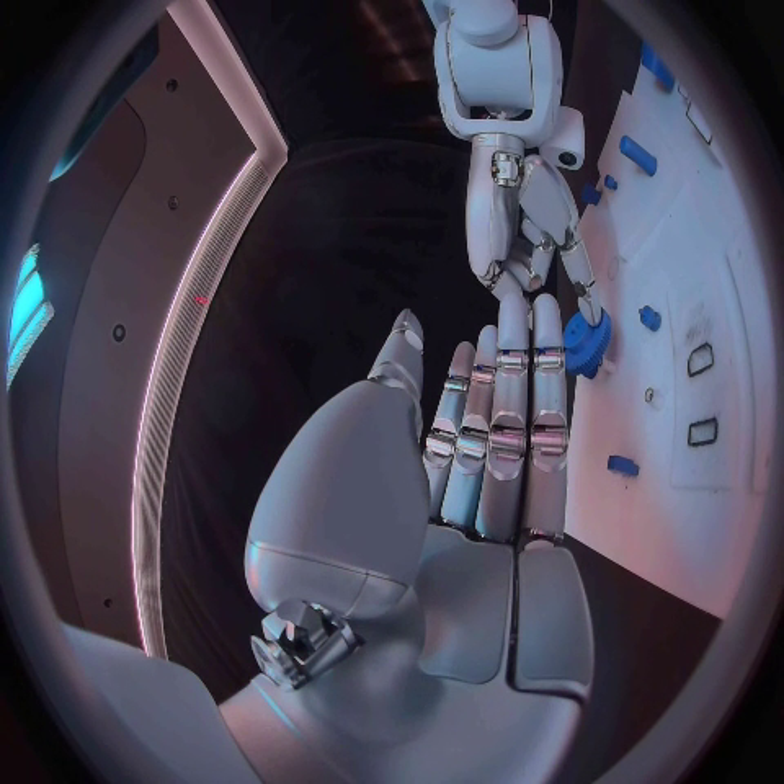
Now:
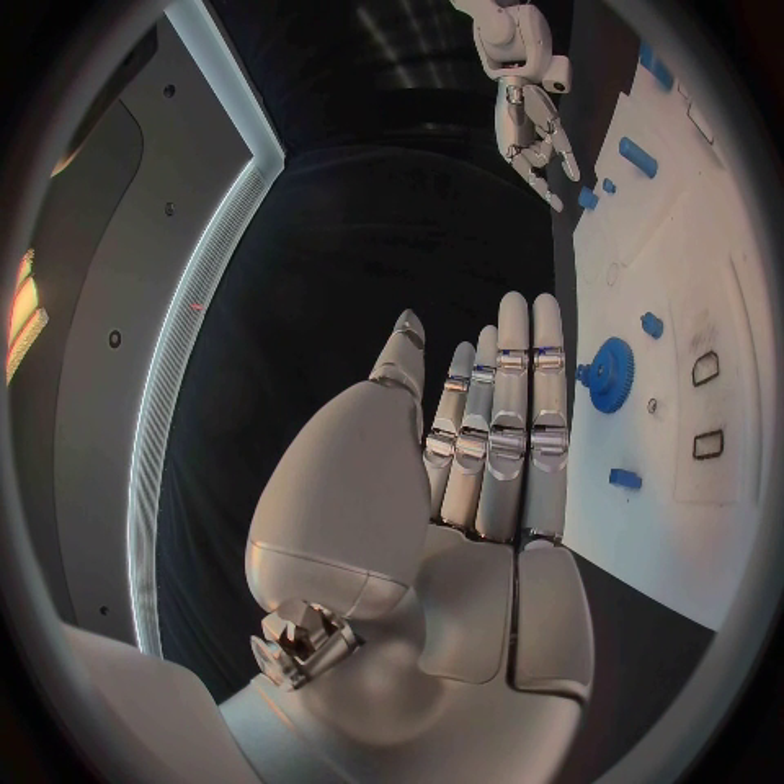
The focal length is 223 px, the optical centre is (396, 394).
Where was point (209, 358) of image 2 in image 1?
[213, 351]
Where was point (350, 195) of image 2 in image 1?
[353, 188]
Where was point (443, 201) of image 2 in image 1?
[446, 195]
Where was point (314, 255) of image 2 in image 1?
[318, 248]
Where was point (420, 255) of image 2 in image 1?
[423, 248]
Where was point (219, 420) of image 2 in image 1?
[223, 412]
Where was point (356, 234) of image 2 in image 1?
[360, 227]
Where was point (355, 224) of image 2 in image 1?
[358, 217]
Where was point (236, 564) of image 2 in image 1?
[240, 554]
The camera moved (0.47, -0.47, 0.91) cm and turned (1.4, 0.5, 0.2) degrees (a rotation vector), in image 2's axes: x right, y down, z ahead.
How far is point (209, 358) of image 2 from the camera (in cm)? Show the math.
Match in image 1: (213, 351)
Lens distortion: too large to triangulate
Depth ≈ 87.0 cm
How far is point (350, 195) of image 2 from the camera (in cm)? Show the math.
Match in image 1: (353, 188)
Lens distortion: too large to triangulate
Depth ≈ 83.1 cm
